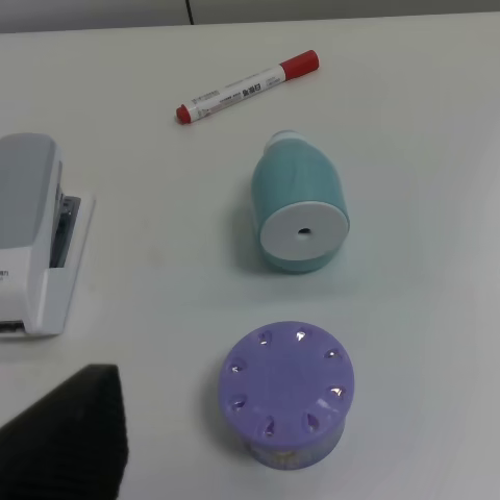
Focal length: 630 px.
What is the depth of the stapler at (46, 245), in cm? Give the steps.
Physical span: about 13.6 cm
Edges: (46, 135), (46, 335)
Span in the image = 335 - 135 = 200 px
Distance from the camera = focal length * physical span / span in the image = 630 * 13.6 / 200 = 42.8 cm
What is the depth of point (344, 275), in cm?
46.0
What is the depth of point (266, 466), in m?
0.375
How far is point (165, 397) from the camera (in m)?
0.404
